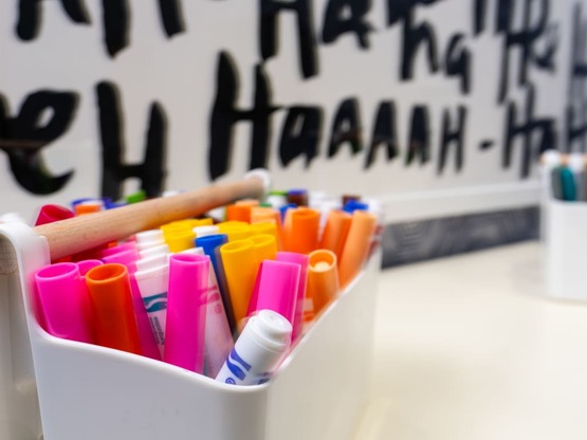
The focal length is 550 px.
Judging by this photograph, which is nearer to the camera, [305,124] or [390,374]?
[390,374]

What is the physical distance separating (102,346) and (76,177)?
283mm

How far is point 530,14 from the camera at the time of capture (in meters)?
0.83

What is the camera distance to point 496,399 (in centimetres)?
40

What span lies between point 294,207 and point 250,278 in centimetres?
13

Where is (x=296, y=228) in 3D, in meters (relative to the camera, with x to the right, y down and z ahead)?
(0.00, 0.01, 0.32)

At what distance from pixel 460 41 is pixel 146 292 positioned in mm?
650

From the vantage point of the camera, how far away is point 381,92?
0.67 meters

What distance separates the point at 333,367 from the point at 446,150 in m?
0.54

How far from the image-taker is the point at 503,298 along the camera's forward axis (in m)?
0.63

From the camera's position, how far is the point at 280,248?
1.07 feet

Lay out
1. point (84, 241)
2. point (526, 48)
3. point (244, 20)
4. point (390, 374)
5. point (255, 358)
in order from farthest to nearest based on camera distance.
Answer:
1. point (526, 48)
2. point (244, 20)
3. point (390, 374)
4. point (84, 241)
5. point (255, 358)

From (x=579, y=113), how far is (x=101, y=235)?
912mm

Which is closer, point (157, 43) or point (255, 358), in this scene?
point (255, 358)

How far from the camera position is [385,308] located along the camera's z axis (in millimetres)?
586

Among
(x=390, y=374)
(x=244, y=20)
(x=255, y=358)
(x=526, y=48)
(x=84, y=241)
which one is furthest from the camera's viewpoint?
(x=526, y=48)

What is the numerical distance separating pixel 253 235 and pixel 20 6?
286 millimetres

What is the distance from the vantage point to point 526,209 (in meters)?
0.89

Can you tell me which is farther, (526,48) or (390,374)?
(526,48)

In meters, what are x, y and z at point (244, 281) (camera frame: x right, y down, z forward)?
(-0.02, 0.03, 0.25)

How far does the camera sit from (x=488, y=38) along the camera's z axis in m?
0.78

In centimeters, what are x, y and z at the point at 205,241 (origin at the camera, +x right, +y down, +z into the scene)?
(-4, 1, 26)

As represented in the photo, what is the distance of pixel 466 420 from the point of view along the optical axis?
0.37m
